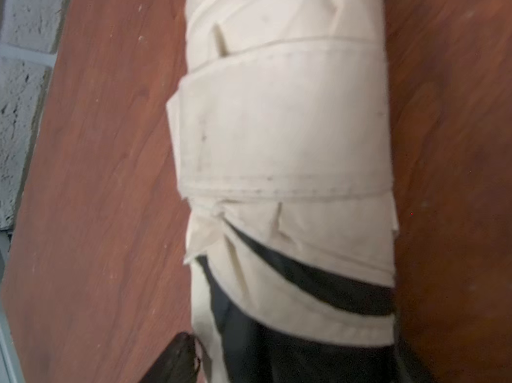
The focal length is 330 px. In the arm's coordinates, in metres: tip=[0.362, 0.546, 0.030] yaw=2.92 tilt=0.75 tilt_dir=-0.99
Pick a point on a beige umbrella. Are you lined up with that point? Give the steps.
Beige umbrella: pixel (281, 121)
Where the gripper would land, going straight down: (296, 355)
Gap right in the picture ≈ 0.012 m, after correcting for the viewing angle (in raw pixels, the point is left of the landing spot)
Gap up in the picture ≈ 0.059 m
Picture right, in the arm's axes = (cos(yaw), sin(yaw)) = (cos(2.92), sin(2.92)) = (-0.976, 0.220)
Picture up, in the arm's axes = (-sin(yaw), cos(yaw)) = (-0.220, -0.976)
Move = gap right * picture right + gap up * picture up = 0.012 * (-0.976, 0.220) + 0.059 * (-0.220, -0.976) = (-0.025, -0.055) m
Goal = tip + move = (0.362, 0.546) + (-0.025, -0.055) = (0.337, 0.491) m
Distance to move = sqrt((-0.025)^2 + (-0.055)^2) = 0.060 m
Lined up (within 0.02 m)? 0.060 >= 0.02, so no
